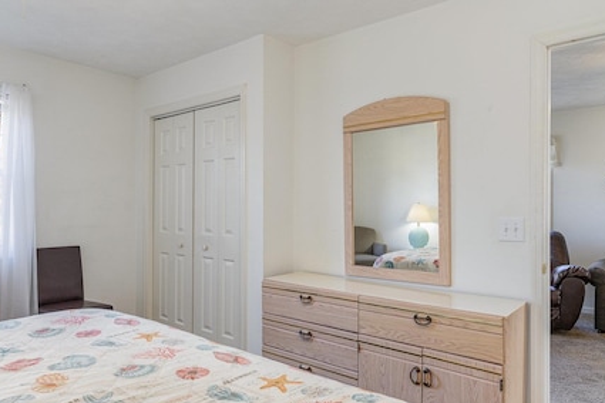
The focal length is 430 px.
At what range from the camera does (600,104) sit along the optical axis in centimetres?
509

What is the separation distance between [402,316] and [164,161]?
2.57 m

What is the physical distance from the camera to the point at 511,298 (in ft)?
7.70

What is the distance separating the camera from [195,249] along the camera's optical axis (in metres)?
3.56

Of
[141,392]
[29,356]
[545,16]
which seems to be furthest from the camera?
[545,16]

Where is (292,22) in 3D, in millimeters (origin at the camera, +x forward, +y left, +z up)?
(2851, 71, 1174)

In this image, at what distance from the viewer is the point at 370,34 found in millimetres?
2929

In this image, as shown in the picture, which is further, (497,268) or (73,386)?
(497,268)

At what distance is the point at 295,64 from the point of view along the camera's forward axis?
3312mm

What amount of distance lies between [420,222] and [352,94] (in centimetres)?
100

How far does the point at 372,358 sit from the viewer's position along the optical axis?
2.32 m

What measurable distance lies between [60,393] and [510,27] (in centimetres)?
264

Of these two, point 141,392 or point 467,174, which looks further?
point 467,174

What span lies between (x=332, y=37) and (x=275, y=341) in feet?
7.02

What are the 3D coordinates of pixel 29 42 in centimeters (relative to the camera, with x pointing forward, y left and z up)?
(312, 202, 118)

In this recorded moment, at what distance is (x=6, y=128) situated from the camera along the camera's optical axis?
312 centimetres

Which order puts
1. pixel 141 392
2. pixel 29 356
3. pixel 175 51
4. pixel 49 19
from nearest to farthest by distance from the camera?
pixel 141 392
pixel 29 356
pixel 49 19
pixel 175 51

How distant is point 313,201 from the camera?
10.5 feet

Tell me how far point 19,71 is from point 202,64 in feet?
4.63

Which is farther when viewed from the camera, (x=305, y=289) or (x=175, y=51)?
(x=175, y=51)

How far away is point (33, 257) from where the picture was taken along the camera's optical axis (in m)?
3.15

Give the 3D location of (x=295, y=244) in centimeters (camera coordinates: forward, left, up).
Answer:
(328, 6, -33)

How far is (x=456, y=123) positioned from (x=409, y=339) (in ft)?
4.17
